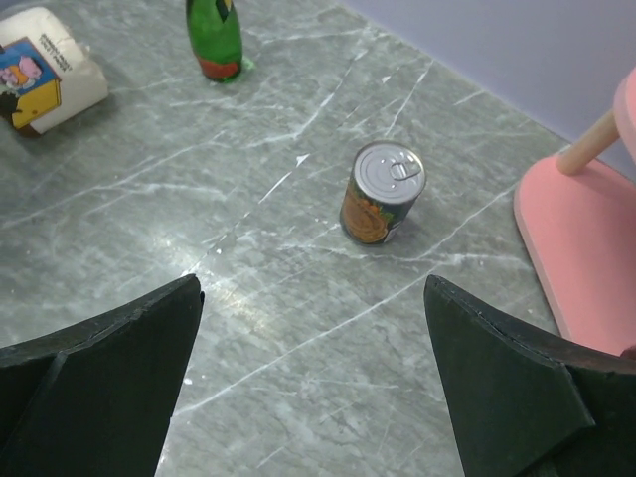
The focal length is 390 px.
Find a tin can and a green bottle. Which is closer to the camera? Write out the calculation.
Tin can: pixel (384, 192), depth ≈ 37.9 cm
Green bottle: pixel (216, 37), depth ≈ 48.6 cm
Depths: 37.9 < 48.6
Answer: tin can
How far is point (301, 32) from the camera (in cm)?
61.1
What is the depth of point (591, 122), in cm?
53.8
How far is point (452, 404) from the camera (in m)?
0.118
